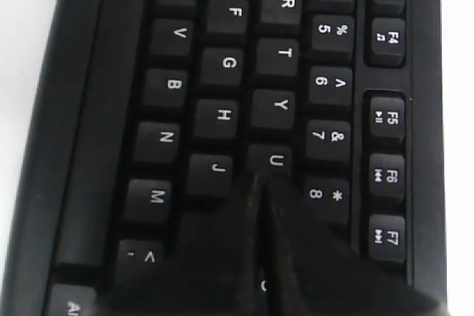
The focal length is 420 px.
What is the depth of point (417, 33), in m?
0.149
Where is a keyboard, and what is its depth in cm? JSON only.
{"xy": [234, 22], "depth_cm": 15.0}
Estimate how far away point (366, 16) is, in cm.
15.1
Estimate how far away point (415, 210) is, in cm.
13.4
